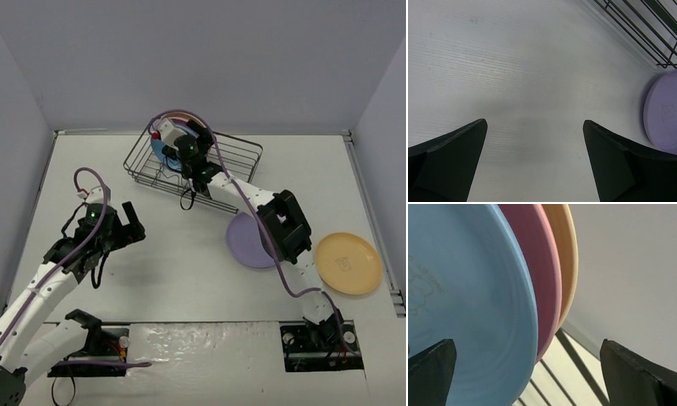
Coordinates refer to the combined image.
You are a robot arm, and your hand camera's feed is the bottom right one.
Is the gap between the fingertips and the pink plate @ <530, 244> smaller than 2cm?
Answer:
no
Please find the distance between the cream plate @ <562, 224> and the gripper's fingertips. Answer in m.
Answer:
About 0.068m straight-line.
